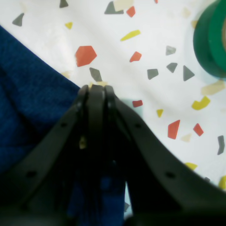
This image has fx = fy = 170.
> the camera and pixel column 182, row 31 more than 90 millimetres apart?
Yes.
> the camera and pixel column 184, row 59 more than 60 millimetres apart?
Yes.
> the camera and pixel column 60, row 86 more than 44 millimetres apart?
Yes.
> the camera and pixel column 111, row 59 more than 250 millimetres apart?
No.
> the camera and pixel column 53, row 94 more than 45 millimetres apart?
Yes.
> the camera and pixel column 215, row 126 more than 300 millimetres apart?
No.
